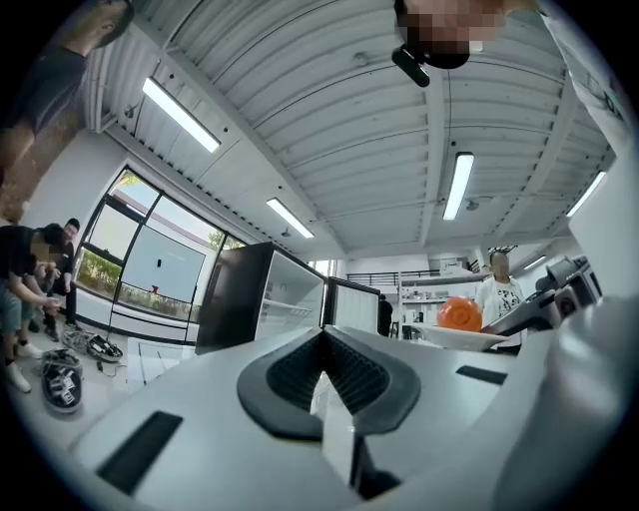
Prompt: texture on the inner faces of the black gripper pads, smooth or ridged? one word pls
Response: Ridged

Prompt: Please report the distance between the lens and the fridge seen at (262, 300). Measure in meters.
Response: Its depth is about 0.41 m.

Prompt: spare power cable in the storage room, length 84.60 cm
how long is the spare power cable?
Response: 84.60 cm

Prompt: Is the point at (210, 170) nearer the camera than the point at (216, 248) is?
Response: yes

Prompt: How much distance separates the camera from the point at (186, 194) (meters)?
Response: I'd say 2.19 m.

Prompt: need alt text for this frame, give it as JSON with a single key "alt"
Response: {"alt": "Fisheye view from a gripper camera in a bright white room with several people around"}

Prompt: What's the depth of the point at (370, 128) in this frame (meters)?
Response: Approximately 1.32 m.

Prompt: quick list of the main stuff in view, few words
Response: gripper, people, open fridge, windows, ceiling lights, shoes, shelves

